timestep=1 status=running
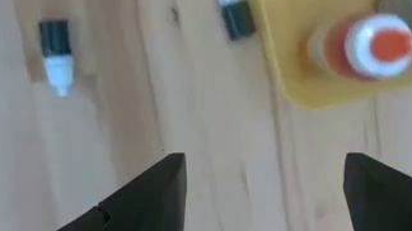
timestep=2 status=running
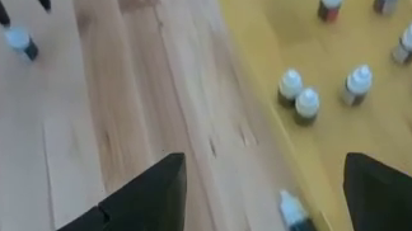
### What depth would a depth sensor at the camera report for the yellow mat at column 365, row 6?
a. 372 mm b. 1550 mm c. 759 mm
a

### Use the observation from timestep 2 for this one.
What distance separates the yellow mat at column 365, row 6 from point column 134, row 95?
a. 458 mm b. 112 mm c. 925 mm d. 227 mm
d

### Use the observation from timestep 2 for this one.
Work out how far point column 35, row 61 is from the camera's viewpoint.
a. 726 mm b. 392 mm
b

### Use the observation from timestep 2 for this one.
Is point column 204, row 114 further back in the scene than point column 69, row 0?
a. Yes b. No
b

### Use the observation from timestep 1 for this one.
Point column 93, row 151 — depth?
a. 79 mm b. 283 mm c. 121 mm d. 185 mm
b

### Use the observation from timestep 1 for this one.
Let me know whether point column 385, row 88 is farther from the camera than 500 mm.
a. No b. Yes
a

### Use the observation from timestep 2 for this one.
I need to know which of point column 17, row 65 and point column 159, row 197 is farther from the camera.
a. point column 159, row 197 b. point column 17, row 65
b

